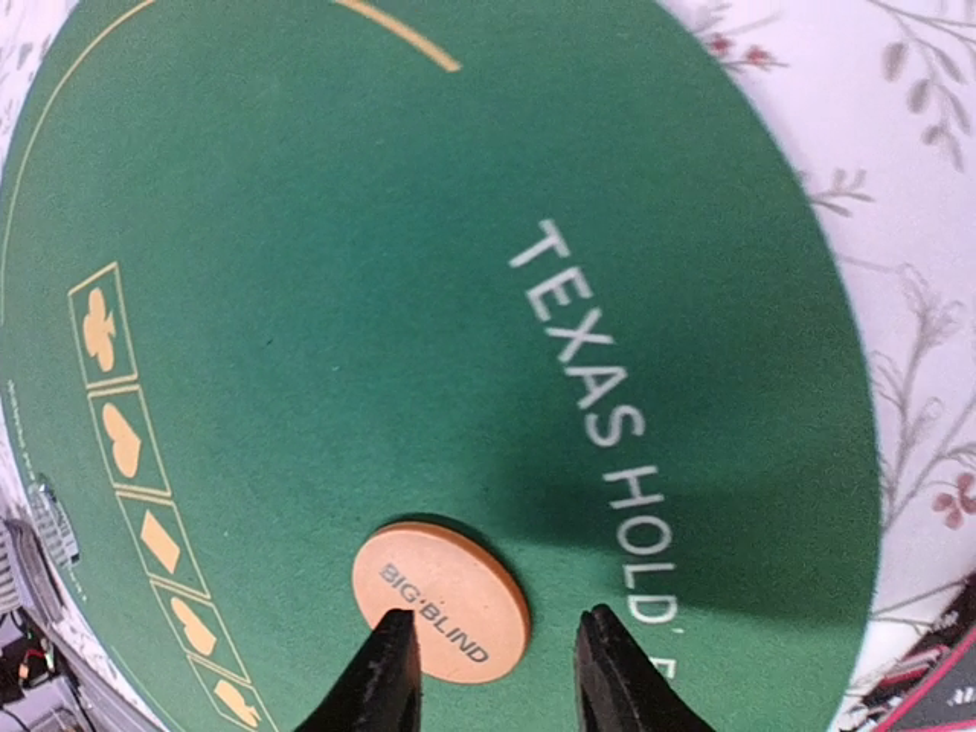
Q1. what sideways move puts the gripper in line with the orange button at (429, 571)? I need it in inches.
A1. Left 0.6 inches

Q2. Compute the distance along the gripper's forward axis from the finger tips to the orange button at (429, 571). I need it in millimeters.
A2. Approx. 21 millimeters

